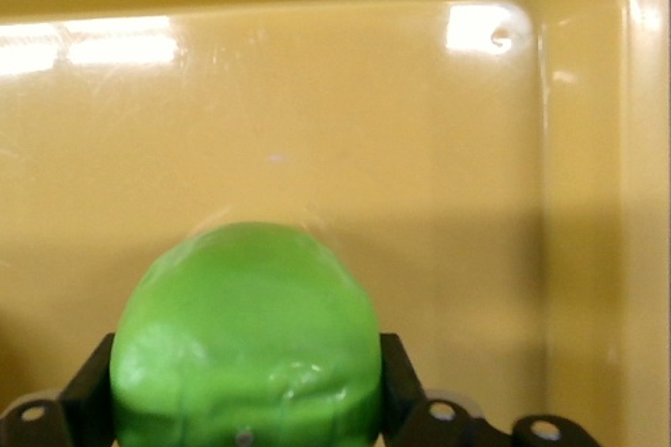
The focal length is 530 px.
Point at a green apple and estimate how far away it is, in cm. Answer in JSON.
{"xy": [247, 360], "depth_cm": 11.1}
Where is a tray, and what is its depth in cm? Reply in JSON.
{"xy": [412, 73], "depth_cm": 18.1}
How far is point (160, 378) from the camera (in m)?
0.112
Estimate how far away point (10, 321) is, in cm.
18.6
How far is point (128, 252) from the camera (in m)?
0.185
